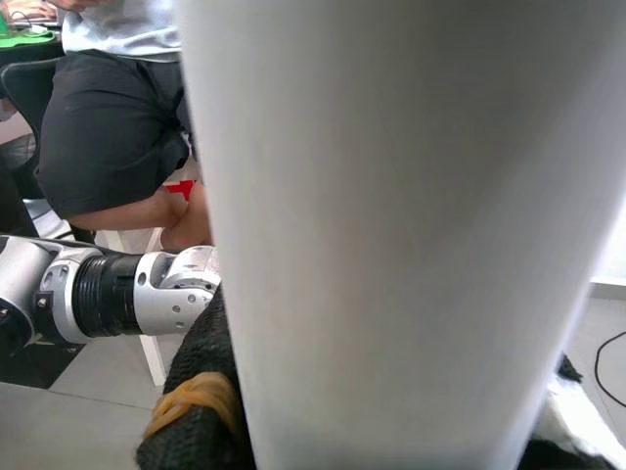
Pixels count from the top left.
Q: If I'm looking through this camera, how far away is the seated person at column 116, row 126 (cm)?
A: 69.9 cm
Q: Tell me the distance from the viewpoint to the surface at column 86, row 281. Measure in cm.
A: 26.4 cm
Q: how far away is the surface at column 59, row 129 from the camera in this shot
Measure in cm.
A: 65.3 cm
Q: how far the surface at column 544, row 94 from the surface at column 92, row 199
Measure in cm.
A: 73.6 cm
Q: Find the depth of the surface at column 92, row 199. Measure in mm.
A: 661 mm
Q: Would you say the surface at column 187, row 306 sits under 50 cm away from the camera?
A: Yes
